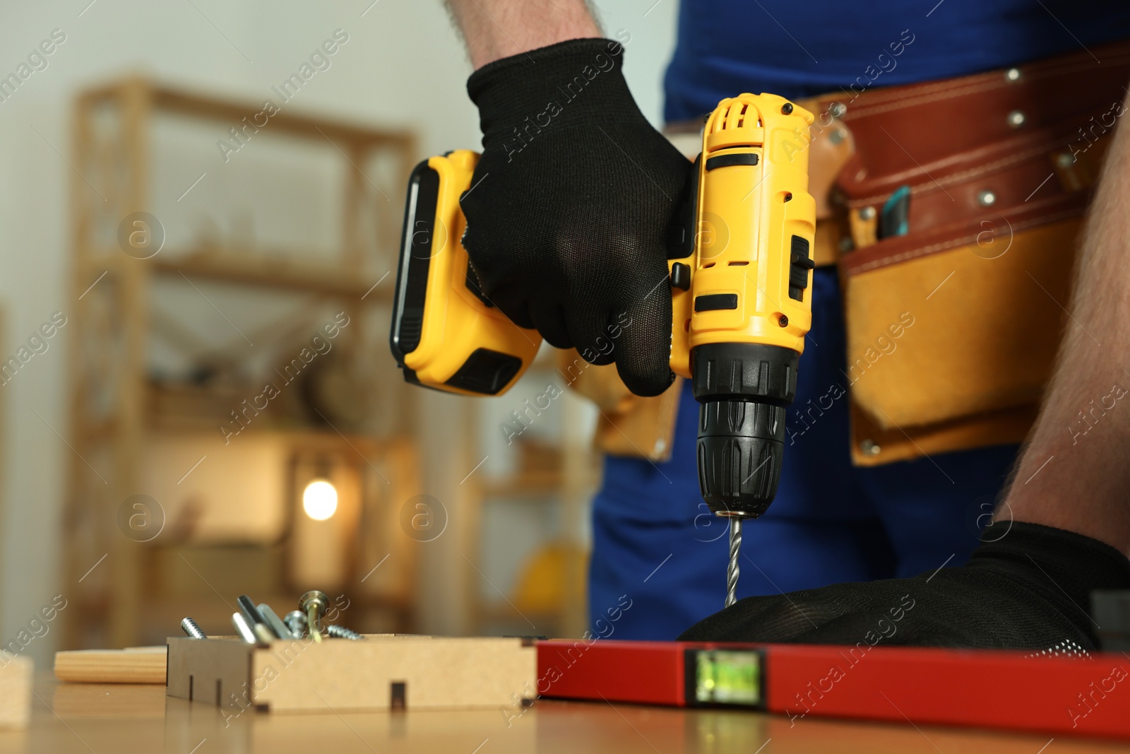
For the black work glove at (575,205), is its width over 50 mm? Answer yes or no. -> yes
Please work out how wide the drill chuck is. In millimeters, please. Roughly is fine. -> 37
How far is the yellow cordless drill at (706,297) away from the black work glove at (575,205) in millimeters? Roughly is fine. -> 73
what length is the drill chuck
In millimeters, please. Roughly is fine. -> 75
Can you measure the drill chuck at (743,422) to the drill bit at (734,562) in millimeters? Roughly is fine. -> 67
